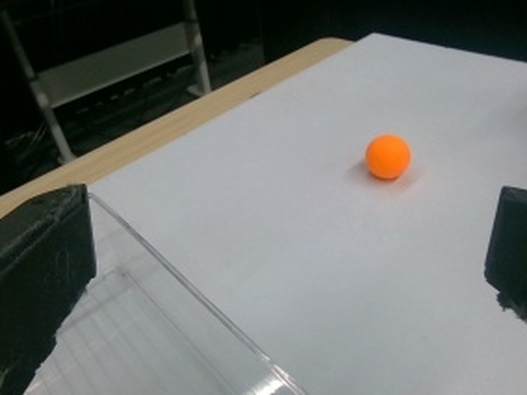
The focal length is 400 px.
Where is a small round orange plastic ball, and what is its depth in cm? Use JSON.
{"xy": [388, 149], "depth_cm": 36.3}
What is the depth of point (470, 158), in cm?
40.2
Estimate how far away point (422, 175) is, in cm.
39.0
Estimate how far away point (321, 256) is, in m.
0.322
